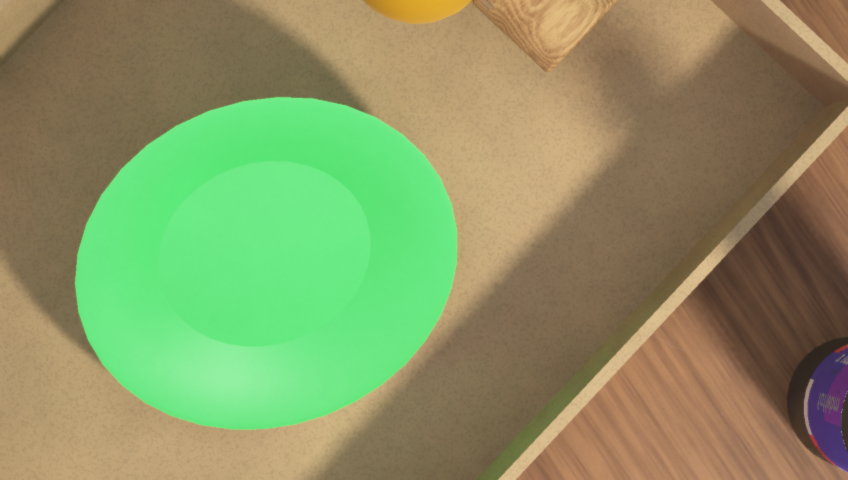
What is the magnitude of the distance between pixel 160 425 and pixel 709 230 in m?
0.268

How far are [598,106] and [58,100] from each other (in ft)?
0.816

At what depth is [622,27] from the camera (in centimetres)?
88.3

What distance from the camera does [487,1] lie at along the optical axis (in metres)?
0.822

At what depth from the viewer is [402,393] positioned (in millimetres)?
881

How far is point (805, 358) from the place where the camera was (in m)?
0.880

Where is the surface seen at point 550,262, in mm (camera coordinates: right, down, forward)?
(58, 10, 882)

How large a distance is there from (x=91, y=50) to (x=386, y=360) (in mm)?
197

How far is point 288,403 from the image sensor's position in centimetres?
87.5

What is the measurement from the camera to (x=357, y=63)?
2.896 feet

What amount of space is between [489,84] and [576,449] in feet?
0.568

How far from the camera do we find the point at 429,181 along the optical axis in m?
0.831

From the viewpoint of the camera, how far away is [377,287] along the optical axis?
864 millimetres

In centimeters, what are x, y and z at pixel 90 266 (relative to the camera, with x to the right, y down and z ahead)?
(-14.1, 1.1, 81.2)

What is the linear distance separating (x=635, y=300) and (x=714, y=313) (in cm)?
3.7

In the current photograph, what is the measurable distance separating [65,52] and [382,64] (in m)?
0.146

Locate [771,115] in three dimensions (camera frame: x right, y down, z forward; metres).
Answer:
(0.160, -0.057, 0.882)

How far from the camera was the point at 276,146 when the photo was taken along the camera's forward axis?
81.3cm
